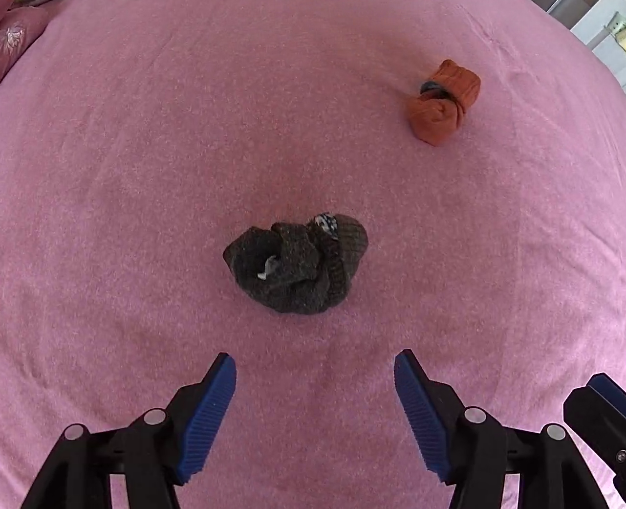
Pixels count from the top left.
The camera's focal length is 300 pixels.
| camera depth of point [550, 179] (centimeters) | 24.5 |
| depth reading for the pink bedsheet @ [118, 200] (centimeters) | 18.0 |
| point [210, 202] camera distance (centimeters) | 18.9 |
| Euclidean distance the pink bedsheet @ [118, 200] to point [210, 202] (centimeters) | 7.1 |
